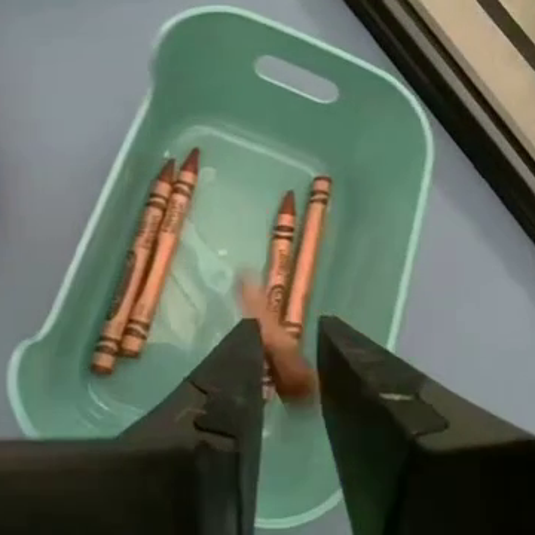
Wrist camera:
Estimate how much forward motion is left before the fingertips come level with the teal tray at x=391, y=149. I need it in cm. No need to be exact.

Approx. 9 centimeters.

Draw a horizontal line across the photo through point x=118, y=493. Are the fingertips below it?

No.

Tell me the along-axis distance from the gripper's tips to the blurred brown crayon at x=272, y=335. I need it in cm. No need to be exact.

Approx. 8 centimeters.

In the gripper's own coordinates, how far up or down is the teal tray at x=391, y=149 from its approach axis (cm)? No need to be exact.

Up by 3 centimeters.

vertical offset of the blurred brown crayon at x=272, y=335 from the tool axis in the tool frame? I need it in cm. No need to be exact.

Down by 4 centimeters.

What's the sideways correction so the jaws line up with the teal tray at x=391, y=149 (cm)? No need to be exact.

Right by 5 centimeters.

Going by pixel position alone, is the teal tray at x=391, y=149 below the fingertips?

No.

